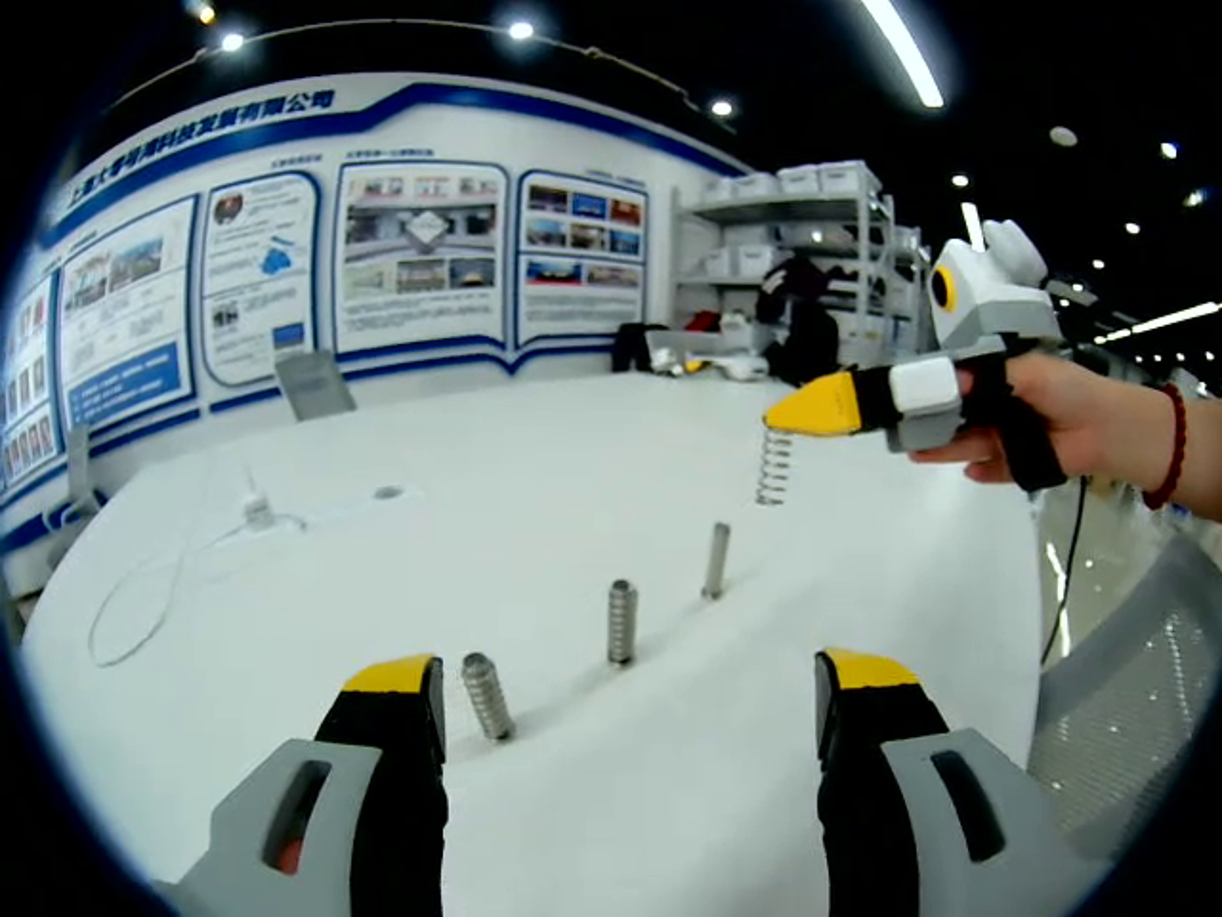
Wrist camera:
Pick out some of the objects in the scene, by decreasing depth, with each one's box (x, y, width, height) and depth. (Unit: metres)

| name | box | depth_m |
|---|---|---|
| white storage box | [705, 248, 32, 29] | 2.580 |
| metal shelving unit | [672, 162, 256, 178] | 2.431 |
| white storage box | [701, 178, 34, 26] | 2.388 |
| white storage box | [737, 245, 42, 32] | 2.351 |
| white storage box | [733, 172, 48, 27] | 2.099 |
| white storage box | [777, 164, 44, 33] | 1.839 |
| white storage box | [819, 160, 63, 39] | 1.663 |
| grey chair | [275, 350, 82, 72] | 1.117 |
| metal rod | [703, 522, 28, 78] | 0.275 |

